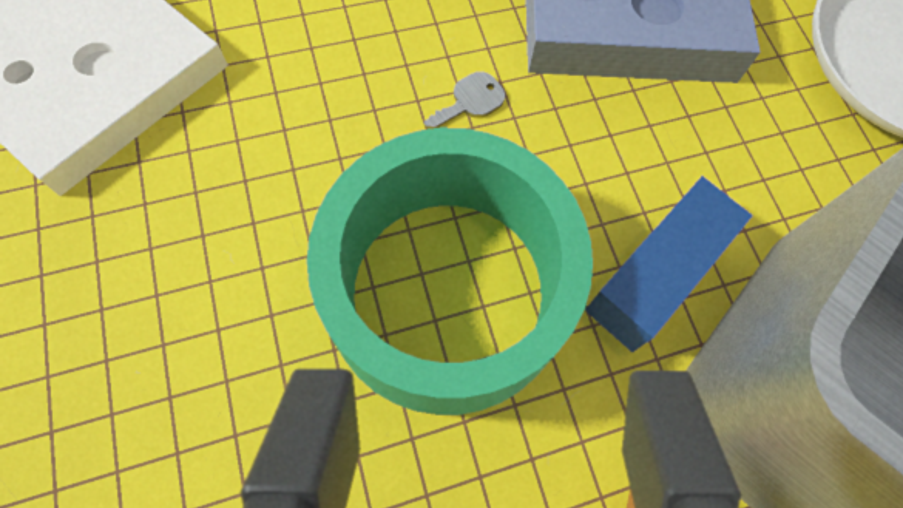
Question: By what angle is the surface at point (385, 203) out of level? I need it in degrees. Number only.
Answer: 90

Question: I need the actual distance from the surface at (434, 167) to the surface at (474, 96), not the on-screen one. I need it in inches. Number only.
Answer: 2.6

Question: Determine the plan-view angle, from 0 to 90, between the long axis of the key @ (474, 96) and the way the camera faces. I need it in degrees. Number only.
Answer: 51

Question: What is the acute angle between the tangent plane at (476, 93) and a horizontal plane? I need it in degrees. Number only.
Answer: 0

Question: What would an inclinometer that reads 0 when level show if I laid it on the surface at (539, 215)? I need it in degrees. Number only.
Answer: 90

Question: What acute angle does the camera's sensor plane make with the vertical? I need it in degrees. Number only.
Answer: 70

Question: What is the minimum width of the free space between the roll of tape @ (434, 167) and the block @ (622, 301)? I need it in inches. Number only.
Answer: 0.3

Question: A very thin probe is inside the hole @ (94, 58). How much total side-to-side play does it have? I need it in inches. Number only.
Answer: 0.7

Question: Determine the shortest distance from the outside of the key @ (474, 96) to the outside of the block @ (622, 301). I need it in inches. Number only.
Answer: 3.5

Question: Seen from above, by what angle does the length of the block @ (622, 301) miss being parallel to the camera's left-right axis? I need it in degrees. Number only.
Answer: 46

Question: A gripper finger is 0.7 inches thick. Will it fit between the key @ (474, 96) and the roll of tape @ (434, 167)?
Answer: yes

